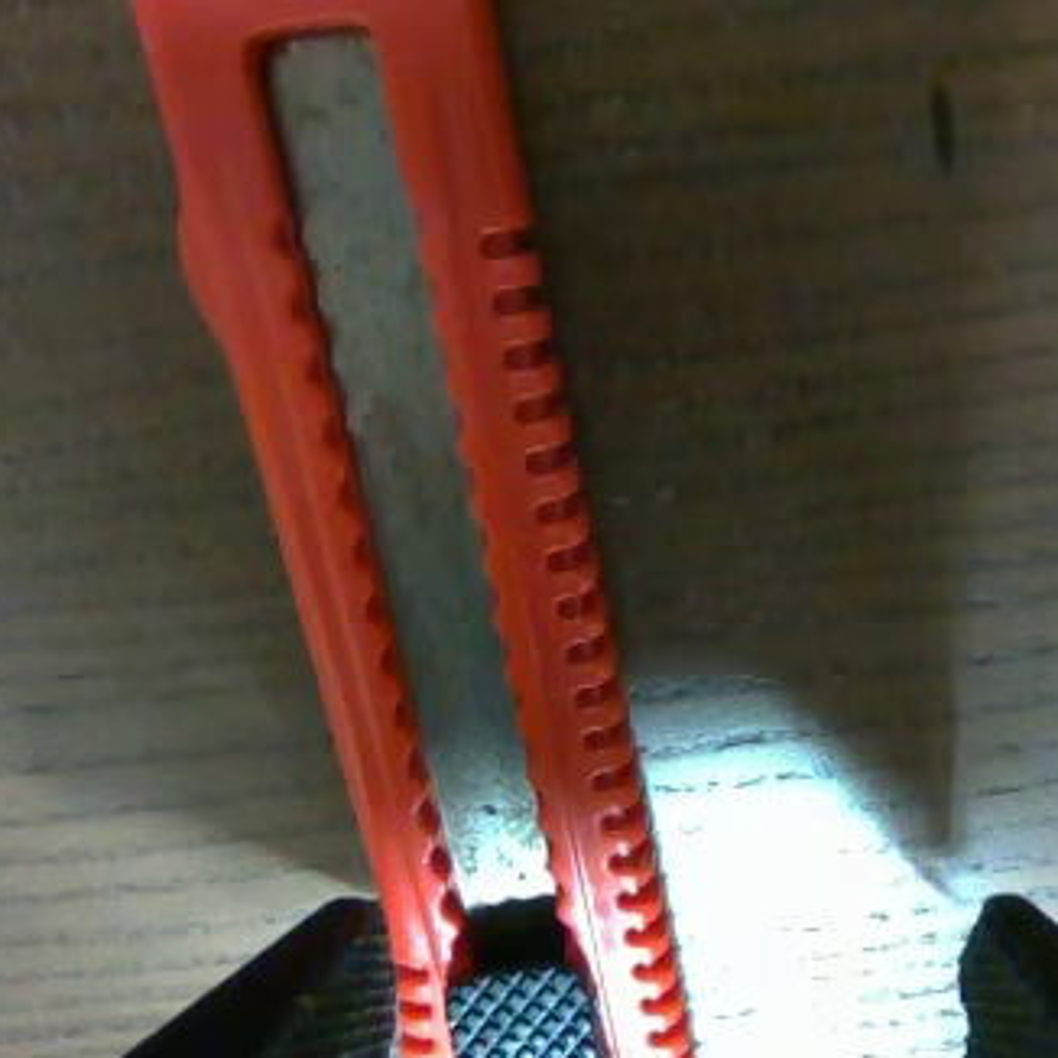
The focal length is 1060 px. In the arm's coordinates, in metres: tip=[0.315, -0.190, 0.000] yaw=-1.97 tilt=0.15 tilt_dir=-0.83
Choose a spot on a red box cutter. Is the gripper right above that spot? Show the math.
Red box cutter: pixel (514, 459)
Where the gripper would land: (651, 939)
Gap right in the image ≈ -0.011 m
Gap up in the image ≈ 0.045 m
Image right, in the arm's axes = (cos(yaw), sin(yaw)) = (cos(-1.97), sin(-1.97)) = (-0.389, -0.921)
Image up, in the arm's axes = (-sin(yaw), cos(yaw)) = (0.921, -0.389)
Move = gap right · image right + gap up · image up = -0.011 · (-0.389, -0.921) + 0.045 · (0.921, -0.389) = (0.046, -0.007) m
Goal = tip + move = (0.315, -0.190) + (0.046, -0.007) = (0.361, -0.197) m
Length of the move = √(0.046² + (-0.007)²) = 0.047 m
Lined up (within 0.02 m)? 0.047 ≥ 0.02, so no
